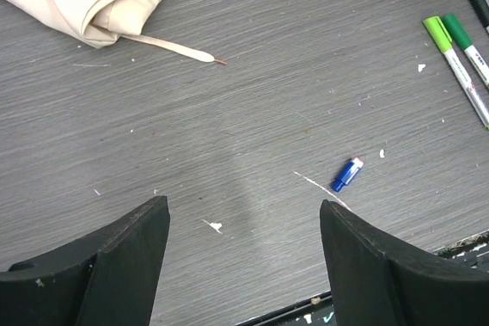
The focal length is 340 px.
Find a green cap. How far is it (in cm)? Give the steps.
Location: (451, 22)
Endpoints: (446, 15), (467, 46)
Apparent size = sqrt((467 - 446)**2 + (46 - 15)**2) = 37 px
True size ~ 4.0 cm
Distance = focal length * true size / apparent size = 340 * 4.0 / 37 = 36.8 cm
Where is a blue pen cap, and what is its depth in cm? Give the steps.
Location: (348, 173)
Endpoints: (335, 191), (359, 159)
Apparent size = sqrt((359 - 335)**2 + (191 - 159)**2) = 40 px
True size ~ 4.0 cm
Distance = focal length * true size / apparent size = 340 * 4.0 / 40 = 34.0 cm
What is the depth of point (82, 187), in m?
0.330
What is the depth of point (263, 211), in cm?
34.2
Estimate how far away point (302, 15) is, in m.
0.359
